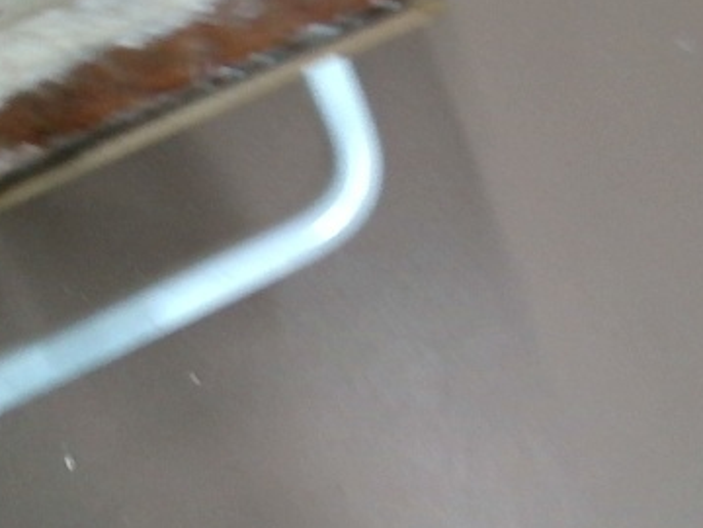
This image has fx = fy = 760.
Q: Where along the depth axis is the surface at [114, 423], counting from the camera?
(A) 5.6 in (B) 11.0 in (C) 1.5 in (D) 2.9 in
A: B
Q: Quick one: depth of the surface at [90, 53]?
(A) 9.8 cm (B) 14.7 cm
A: B
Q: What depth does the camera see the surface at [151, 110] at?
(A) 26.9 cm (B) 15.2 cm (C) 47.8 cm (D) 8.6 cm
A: B
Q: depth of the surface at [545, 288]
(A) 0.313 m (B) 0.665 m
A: A
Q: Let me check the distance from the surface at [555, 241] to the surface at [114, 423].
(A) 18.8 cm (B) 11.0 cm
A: A
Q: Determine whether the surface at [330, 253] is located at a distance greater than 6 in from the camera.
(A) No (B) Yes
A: B
